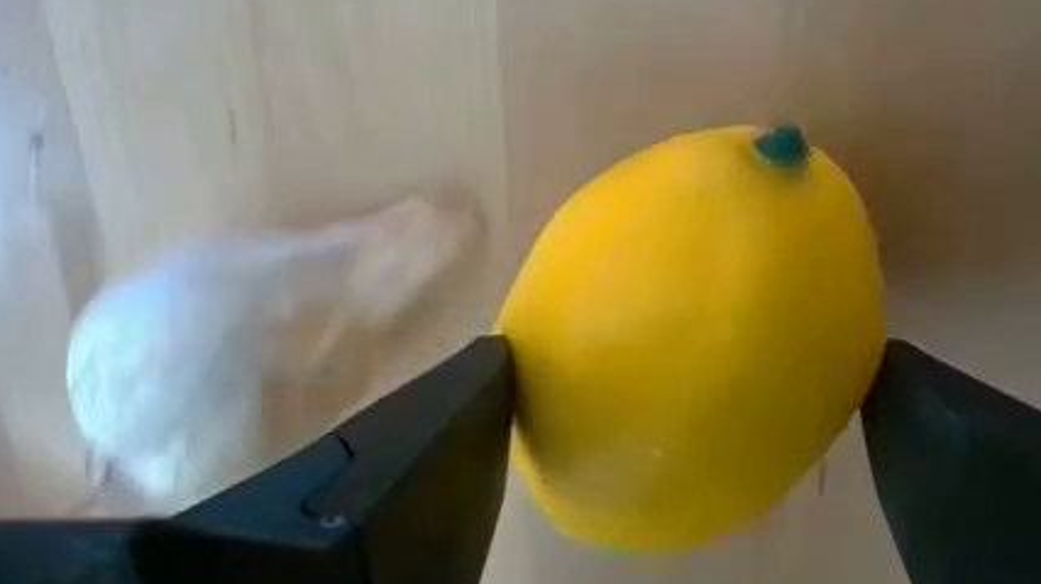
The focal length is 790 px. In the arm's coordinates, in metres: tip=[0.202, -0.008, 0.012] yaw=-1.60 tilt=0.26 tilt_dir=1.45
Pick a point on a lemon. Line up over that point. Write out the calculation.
Lemon: at (692, 335)
Where the gripper would land: (693, 377)
Error right in the picture ~ 0.002 m
Error up in the picture ~ 0.014 m
Picture right, in the arm's axes = (cos(yaw), sin(yaw)) = (cos(-1.60), sin(-1.60)) = (-0.029, -1.000)
Picture up, in the arm's axes = (-sin(yaw), cos(yaw)) = (1.000, -0.029)
Move = error right * picture right + error up * picture up = 0.002 * (-0.029, -1.000) + 0.014 * (1.000, -0.029) = (0.014, -0.002) m
New position = tip + move = (0.202, -0.008) + (0.014, -0.002) = (0.216, -0.010) m
Length of the move = sqrt(0.014**2 + (-0.002)**2) = 0.014 m
Lined up before moving (within 0.02 m)? 0.014 < 0.02, so yes
